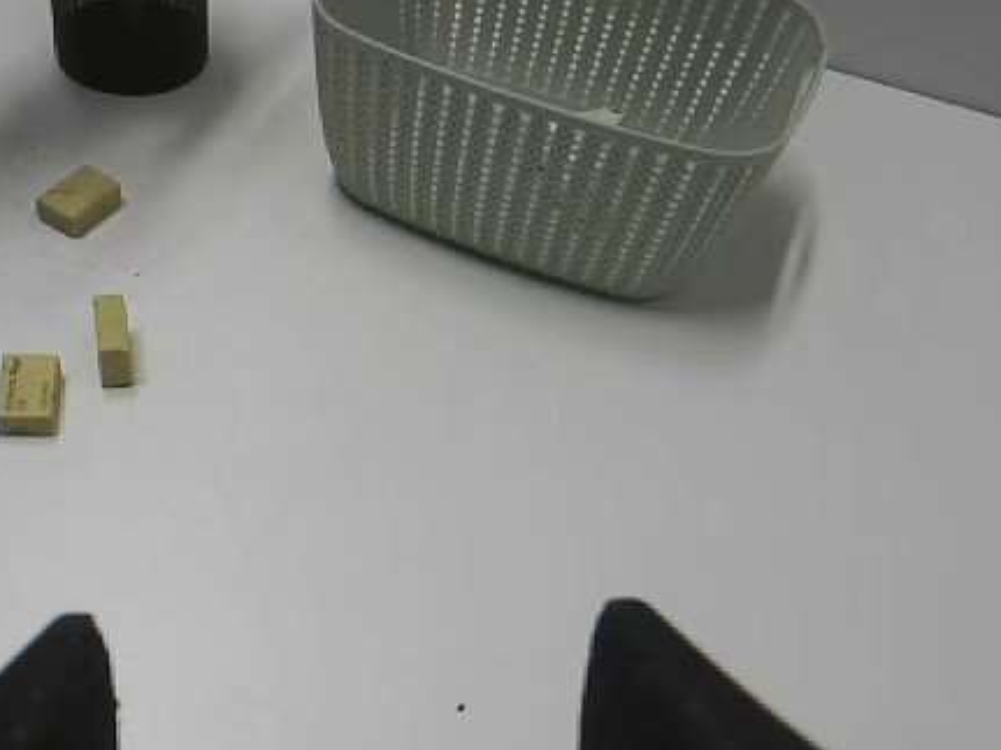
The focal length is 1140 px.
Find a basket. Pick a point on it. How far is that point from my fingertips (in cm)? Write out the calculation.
Where the fingertips would meet: pixel (356, 694), depth: about 12.1 cm
Basket: pixel (572, 82), depth: about 57.9 cm
Ahead = object depth - fingertip depth = 57.9 - 12.1 = 45.8 cm
Right of the fingertips: about 10.5 cm
Down from the fingertips: about -21.4 cm
Total distance = sqrt(ahead^2 + right^2 + down^2) = sqrt(45.8^2 + 10.5^2 + (-21.4)^2) = 51.6 cm
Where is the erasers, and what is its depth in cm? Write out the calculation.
Pixel: (80, 200)
Edges: (49, 224), (113, 177)
Apparent size = sqrt((113 - 49)^2 + (224 - 177)^2) = 79 px
Real size: about 3.5 cm
Distance from the camera = focal length * real size / apparent size = 1140 * 3.5 / 79 = 50.5 cm
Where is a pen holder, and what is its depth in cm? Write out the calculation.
Pixel: (126, 12)
Edges: (52, 19), (207, 19)
Apparent size = 207 - 52 = 155 px
Real size: about 7.4 cm
Distance from the camera = focal length * real size / apparent size = 1140 * 7.4 / 155 = 54.4 cm
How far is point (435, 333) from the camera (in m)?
0.481
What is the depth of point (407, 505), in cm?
42.2
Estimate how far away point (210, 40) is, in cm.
60.1
